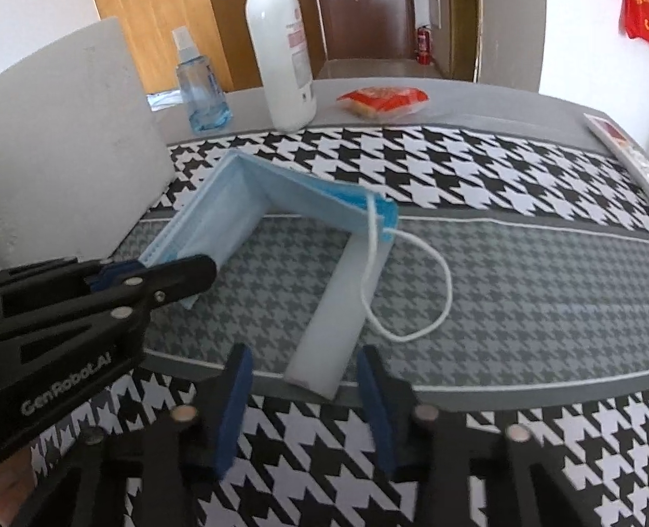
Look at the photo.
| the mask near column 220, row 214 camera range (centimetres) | 17 |
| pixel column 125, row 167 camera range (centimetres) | 20 |
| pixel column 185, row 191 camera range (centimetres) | 24 |
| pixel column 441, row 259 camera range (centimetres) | 16 |
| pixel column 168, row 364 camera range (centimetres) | 14 |
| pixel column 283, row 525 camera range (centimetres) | 9 |
